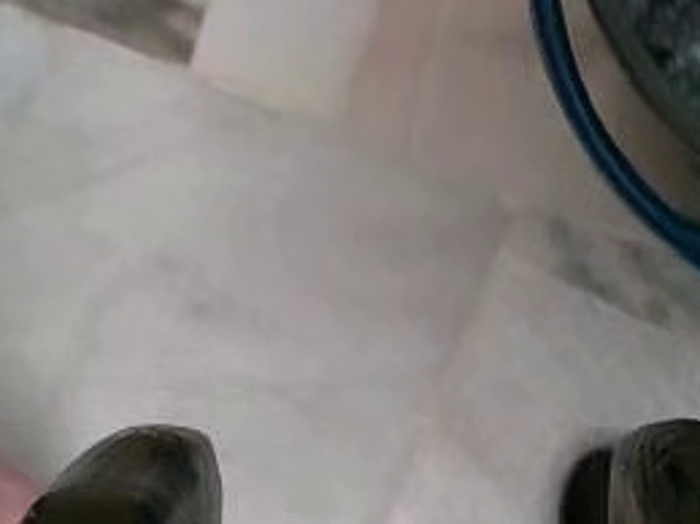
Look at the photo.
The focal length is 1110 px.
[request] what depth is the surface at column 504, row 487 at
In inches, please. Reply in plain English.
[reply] The z-distance from the camera to the surface at column 504, row 487 is 24.5 in.
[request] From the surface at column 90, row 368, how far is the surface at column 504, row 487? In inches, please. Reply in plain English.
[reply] As the crow flies, the surface at column 90, row 368 to the surface at column 504, row 487 is 10.7 in.
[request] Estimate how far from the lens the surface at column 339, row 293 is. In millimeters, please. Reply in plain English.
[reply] The distance between the lens and the surface at column 339, row 293 is 673 mm.
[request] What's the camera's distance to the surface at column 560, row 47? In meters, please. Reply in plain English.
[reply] In this image, the depth of the surface at column 560, row 47 is roughly 0.455 m.
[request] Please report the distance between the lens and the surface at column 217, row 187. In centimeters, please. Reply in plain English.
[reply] The camera sees the surface at column 217, row 187 at a depth of 70.5 cm.
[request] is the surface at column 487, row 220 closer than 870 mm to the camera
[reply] Yes.
